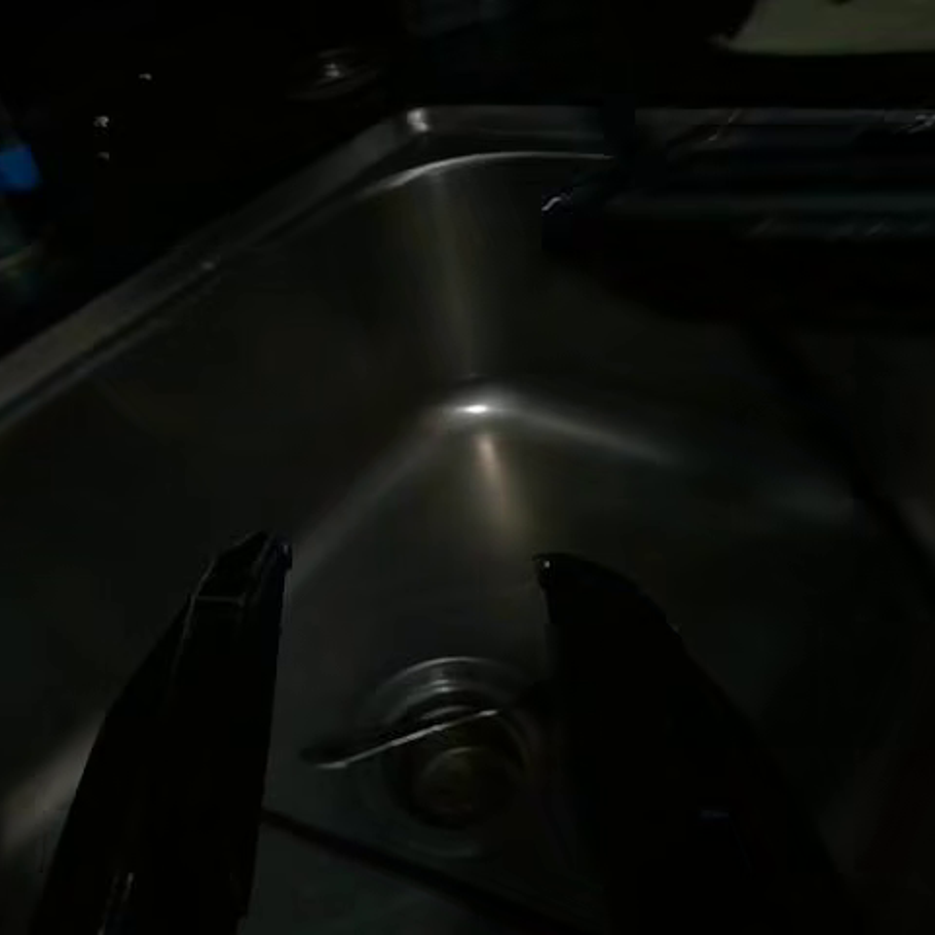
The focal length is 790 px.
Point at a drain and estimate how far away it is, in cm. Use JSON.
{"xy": [443, 793], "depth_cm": 39.0}
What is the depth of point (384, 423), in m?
0.52
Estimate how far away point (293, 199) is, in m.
0.45
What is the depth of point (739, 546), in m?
0.45
